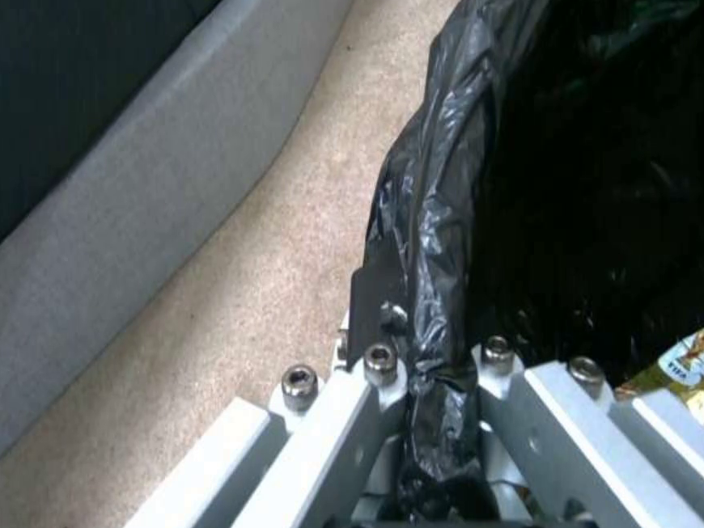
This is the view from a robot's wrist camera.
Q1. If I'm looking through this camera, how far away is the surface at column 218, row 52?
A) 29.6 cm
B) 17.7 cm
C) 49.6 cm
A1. C

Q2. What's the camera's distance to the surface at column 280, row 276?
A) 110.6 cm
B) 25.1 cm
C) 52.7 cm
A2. C

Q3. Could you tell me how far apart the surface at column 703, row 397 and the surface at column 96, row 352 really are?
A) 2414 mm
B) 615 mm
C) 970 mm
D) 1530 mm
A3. B

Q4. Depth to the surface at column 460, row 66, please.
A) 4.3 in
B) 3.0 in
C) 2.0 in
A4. A

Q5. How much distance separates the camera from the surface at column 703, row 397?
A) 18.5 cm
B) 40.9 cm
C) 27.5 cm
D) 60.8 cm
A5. A

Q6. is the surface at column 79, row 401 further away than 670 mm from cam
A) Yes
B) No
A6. B

